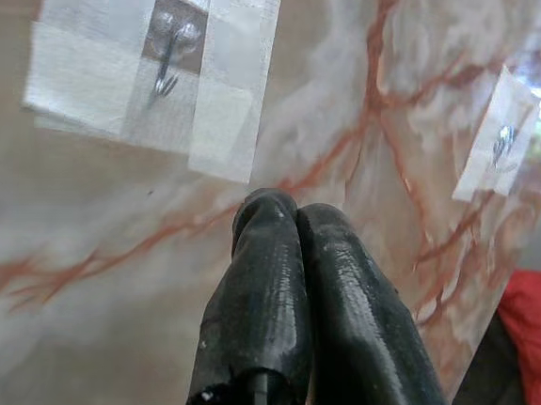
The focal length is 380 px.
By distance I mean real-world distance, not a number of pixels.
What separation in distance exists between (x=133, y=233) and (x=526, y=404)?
960mm

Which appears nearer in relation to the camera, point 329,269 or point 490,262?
point 329,269

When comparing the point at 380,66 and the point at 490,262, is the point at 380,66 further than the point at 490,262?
No

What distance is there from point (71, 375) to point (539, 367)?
93.5cm

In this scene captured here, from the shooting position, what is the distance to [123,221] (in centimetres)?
15.8

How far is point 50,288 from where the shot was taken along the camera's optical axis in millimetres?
150

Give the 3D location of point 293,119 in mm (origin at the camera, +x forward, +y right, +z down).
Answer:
(189, 11, -42)

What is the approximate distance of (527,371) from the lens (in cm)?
80.8

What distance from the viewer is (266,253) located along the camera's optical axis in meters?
0.066

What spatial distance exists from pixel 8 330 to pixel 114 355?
50mm

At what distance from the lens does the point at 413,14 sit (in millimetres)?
214

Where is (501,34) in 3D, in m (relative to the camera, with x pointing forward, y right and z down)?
(0.274, 0.166, -0.122)

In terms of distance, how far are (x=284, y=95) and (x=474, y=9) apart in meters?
0.160

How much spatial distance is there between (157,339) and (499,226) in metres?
0.344

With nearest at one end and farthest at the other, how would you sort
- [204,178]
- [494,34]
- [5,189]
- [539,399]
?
[5,189], [204,178], [494,34], [539,399]

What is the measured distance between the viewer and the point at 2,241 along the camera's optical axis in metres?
0.133

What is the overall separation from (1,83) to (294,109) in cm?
12.1

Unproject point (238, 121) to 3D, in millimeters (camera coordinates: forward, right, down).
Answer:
(172, -15, -37)

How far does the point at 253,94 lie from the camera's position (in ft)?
0.562

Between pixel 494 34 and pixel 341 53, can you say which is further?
pixel 494 34

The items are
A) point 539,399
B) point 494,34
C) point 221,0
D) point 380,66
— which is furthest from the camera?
point 539,399

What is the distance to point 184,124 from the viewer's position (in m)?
0.159

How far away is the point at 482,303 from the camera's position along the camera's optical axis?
0.417 m
